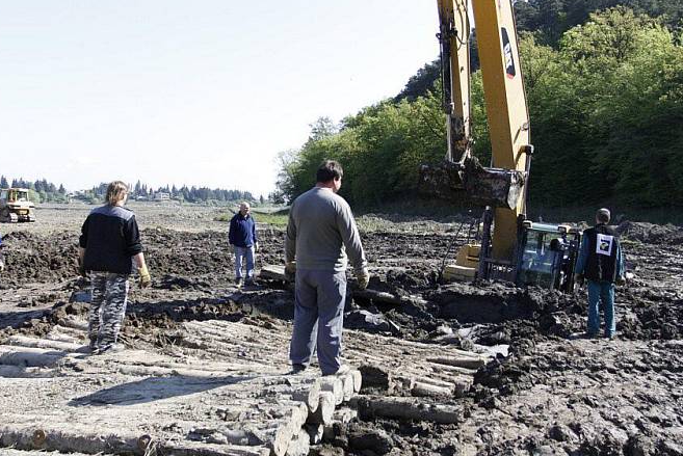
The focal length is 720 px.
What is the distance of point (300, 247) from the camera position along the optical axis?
584 cm

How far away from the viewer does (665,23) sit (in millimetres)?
66317

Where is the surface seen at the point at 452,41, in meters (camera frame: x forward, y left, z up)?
(11.02, -1.71, 2.87)

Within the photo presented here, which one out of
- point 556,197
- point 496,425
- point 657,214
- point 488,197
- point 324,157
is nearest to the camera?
point 496,425

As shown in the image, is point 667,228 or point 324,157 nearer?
point 667,228

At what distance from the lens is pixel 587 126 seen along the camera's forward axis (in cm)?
4017

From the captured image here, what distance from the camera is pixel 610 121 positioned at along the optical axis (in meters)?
36.7

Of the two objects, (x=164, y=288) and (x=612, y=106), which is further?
(x=612, y=106)

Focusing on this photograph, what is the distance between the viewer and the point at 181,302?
12.2 m

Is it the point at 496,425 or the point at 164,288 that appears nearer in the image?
the point at 496,425

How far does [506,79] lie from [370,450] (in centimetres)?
764

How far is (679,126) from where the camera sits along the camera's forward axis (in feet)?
111

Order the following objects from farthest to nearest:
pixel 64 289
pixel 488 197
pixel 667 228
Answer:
pixel 667 228
pixel 64 289
pixel 488 197

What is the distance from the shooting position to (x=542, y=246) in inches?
466

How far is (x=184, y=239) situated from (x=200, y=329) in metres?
18.9

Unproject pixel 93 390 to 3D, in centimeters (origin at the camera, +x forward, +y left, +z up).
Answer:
(565, 195, -128)

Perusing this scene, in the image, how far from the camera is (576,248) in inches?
462

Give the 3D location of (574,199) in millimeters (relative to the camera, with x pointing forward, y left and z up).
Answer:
(42164, -13743, 1655)

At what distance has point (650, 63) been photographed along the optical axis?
118ft

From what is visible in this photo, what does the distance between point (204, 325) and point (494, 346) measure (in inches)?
147

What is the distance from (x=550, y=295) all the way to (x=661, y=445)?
6.00 metres

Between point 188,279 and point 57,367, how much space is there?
28.1 feet

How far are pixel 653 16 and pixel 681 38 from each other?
117 feet
